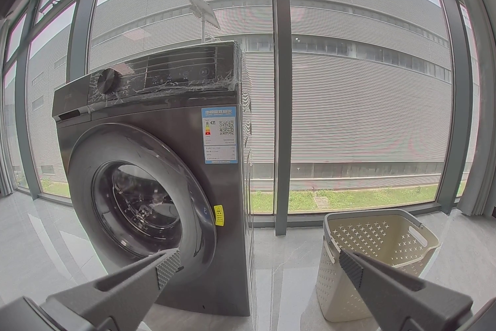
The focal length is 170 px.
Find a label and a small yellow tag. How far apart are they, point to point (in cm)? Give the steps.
Label: pixel (219, 134), depth ≈ 31.8 cm
Small yellow tag: pixel (219, 215), depth ≈ 36.7 cm
Difference across the image ≈ 17.0 cm
Depth difference = 36.7 - 31.8 = 4.9 cm
Total distance = √(difference across the image² + depth difference²) = √(17.0² + 4.9²) = 17.7 cm
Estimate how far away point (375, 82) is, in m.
0.827
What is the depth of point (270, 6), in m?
0.770
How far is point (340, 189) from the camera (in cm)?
103.9
